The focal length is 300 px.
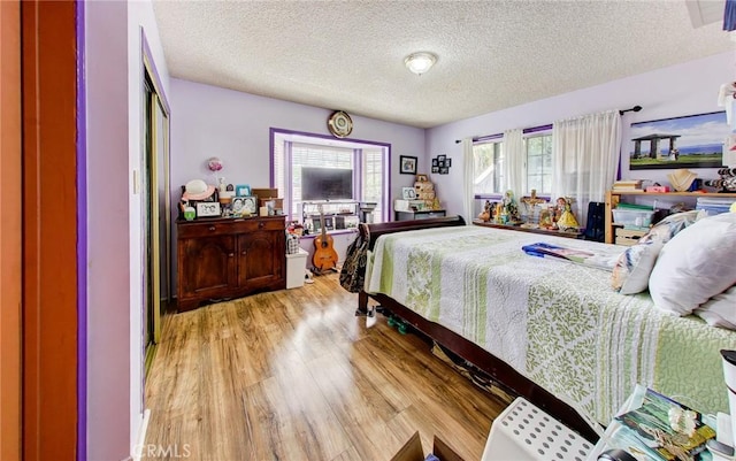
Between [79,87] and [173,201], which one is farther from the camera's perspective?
[173,201]

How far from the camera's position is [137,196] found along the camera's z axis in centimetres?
132

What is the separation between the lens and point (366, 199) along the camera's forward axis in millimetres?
5242

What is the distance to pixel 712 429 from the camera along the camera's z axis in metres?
0.63

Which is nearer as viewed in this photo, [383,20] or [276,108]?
[383,20]

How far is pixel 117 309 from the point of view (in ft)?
3.66

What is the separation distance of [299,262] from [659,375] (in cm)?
314

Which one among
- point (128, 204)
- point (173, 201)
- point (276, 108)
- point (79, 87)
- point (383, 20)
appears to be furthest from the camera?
point (276, 108)

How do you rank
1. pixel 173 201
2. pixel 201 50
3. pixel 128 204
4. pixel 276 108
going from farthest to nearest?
pixel 276 108
pixel 173 201
pixel 201 50
pixel 128 204

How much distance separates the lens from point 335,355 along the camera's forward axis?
2.09m

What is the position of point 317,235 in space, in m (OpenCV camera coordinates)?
(-0.74, 0.07, 4.41)

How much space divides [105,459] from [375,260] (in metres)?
1.77

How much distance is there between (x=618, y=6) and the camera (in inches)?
72.7

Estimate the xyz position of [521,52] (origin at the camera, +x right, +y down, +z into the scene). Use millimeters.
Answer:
(1279, -1485, 2471)

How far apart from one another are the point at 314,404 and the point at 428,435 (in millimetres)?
615

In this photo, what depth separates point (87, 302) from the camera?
0.99 metres

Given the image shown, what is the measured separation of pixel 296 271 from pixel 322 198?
1559 mm

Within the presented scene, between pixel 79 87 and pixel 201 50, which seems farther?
pixel 201 50

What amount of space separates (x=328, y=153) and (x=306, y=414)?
13.2ft

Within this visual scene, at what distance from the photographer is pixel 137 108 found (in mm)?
1327

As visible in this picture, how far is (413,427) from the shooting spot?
1.47 meters

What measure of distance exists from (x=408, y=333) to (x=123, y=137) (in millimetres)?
2164

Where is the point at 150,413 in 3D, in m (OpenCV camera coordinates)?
(-1.11, 0.93, 1.51)
